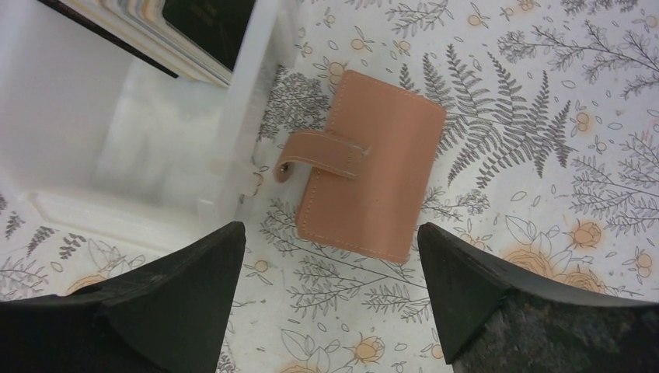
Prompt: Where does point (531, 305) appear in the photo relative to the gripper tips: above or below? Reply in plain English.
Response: Point (531, 305) appears below the gripper tips in the photo.

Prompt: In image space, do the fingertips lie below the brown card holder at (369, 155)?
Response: Yes.

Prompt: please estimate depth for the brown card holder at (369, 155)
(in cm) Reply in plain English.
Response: Its depth is about 20 centimetres.

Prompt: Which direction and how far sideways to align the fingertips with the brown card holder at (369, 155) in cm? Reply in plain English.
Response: 2 centimetres to the right, roughly.

